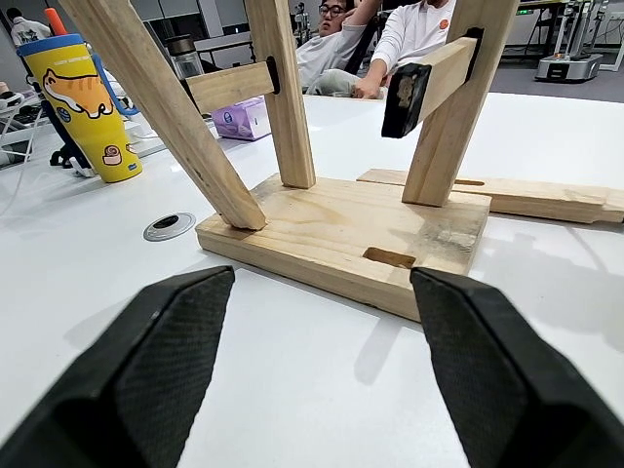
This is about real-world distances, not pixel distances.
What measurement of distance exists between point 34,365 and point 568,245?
39.9 cm

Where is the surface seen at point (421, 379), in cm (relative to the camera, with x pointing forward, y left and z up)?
(15.8, -5.5, -6.6)

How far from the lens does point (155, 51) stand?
0.575ft

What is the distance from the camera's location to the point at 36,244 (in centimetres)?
36.6

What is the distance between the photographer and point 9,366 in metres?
0.212

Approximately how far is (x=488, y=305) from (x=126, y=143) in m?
0.606

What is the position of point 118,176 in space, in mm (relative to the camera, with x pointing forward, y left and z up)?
(511, 345, 136)

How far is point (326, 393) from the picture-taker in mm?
161

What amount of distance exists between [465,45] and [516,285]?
14.9cm

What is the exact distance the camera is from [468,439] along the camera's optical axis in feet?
0.220

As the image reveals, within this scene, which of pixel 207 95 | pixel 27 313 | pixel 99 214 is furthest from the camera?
pixel 99 214

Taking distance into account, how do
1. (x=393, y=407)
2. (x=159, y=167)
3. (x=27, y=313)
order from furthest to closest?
(x=159, y=167) → (x=27, y=313) → (x=393, y=407)

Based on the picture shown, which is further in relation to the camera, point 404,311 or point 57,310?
point 57,310

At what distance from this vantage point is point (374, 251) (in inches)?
8.47

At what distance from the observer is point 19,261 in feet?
1.100

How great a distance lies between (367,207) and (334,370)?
5.79 inches

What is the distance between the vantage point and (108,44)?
0.547 ft

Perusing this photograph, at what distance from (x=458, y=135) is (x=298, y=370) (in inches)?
7.53

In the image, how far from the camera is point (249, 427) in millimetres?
153

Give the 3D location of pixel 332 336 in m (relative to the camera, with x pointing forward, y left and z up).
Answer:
(0.188, -0.009, -0.052)

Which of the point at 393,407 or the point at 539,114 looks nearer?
the point at 393,407

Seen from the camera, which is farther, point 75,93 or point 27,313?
point 75,93

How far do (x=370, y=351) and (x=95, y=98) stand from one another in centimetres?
54.7
